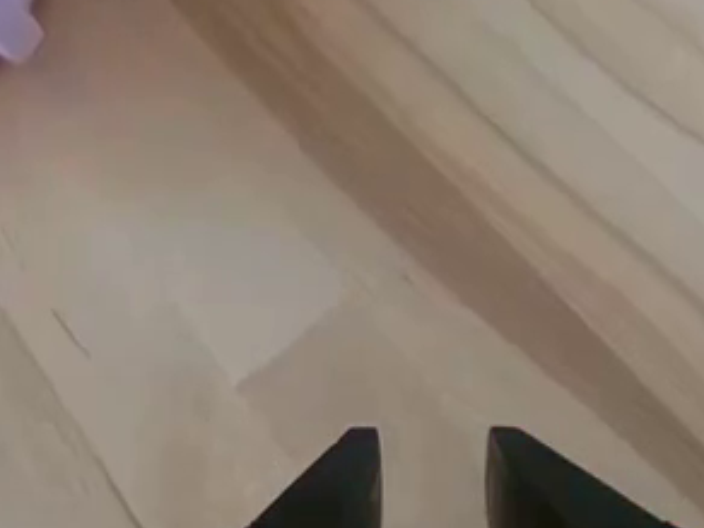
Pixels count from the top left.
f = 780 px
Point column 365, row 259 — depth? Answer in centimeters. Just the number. 24.3
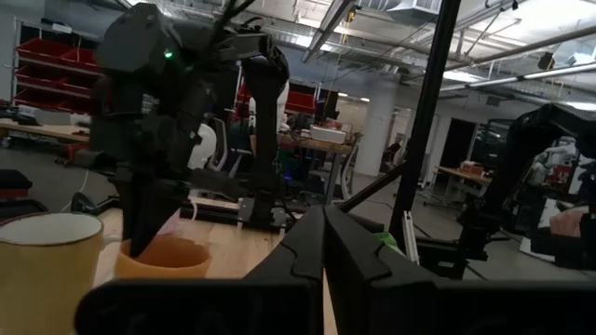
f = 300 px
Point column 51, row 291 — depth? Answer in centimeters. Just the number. 30.3
